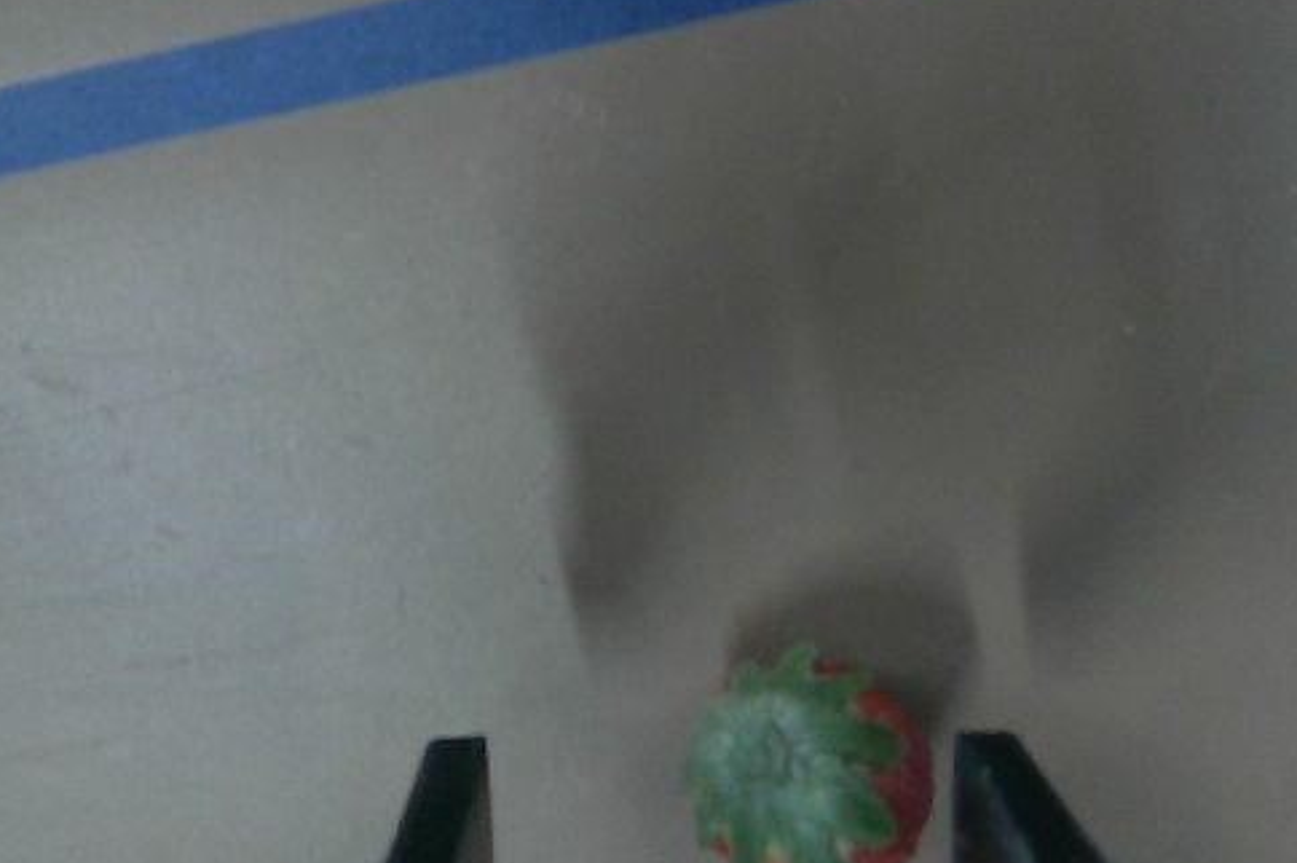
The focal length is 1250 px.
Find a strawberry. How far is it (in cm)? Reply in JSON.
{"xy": [810, 765], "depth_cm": 15.5}
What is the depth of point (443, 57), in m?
0.148
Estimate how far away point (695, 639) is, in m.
0.175
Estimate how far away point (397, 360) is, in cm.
16.0
